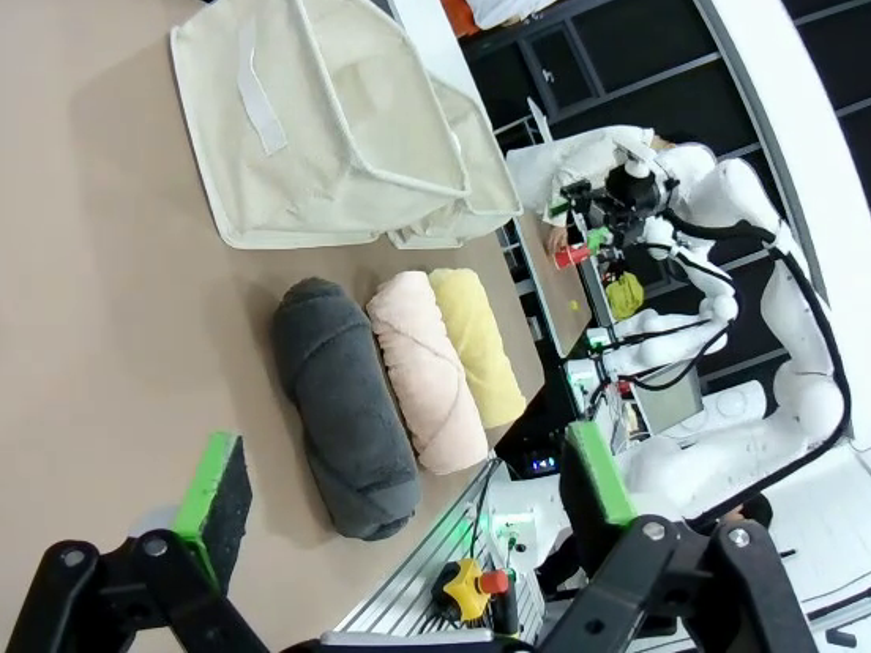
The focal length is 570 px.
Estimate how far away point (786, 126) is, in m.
3.617
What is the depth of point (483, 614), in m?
0.862
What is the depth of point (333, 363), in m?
0.422
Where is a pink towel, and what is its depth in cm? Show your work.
Position in the image: (426, 385)
Edge pixels: (391, 279), (461, 469)
Apparent span = √((461 − 391)² + (469 − 279)²) = 202 px
True span ≈ 20.9 cm
Distance = focal length × true span / apparent span = 570 × 20.9 / 202 = 59.0 cm
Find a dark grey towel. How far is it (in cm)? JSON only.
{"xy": [343, 401], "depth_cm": 41.8}
